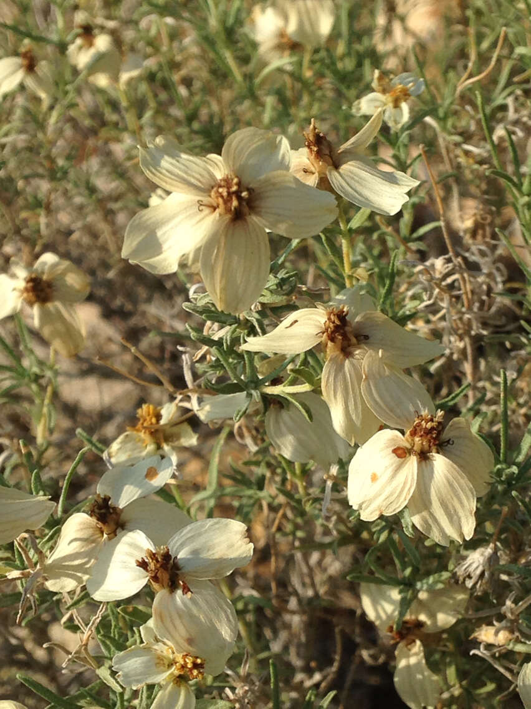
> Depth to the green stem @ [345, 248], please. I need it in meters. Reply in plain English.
From where the picture was taken, the green stem @ [345, 248] is about 0.173 meters away.
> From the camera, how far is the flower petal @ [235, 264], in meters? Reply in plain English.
The distance between the lens and the flower petal @ [235, 264] is 0.156 meters.
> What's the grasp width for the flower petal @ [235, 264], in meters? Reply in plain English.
The flower petal @ [235, 264] has a width of 0.009 meters.
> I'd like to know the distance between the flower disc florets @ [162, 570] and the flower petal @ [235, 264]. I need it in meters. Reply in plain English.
The distance from the flower disc florets @ [162, 570] to the flower petal @ [235, 264] is 0.040 meters.
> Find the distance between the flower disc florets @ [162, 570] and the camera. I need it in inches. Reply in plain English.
From where the picture was taken, the flower disc florets @ [162, 570] is about 6.1 inches away.
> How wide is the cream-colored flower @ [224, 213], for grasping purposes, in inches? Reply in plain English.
To grasp the cream-colored flower @ [224, 213], the gripper must open about 1.1 inches.
